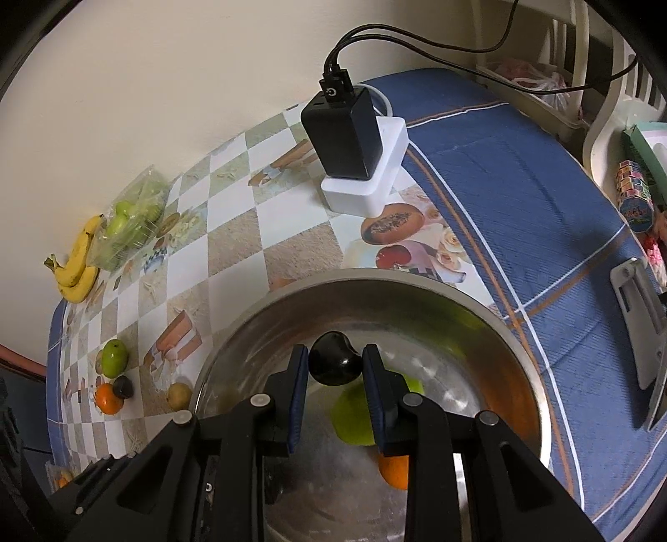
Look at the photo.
distance from camera to the green apple @ (352, 412) ... 12.1 centimetres
depth at the dark plum @ (335, 362) ... 11.5 centimetres
d(the surface at (446, 194), the green apple @ (352, 412)) ... 18.2 centimetres
closer: the orange @ (396, 471) or the bowl @ (259, 308) ... the orange
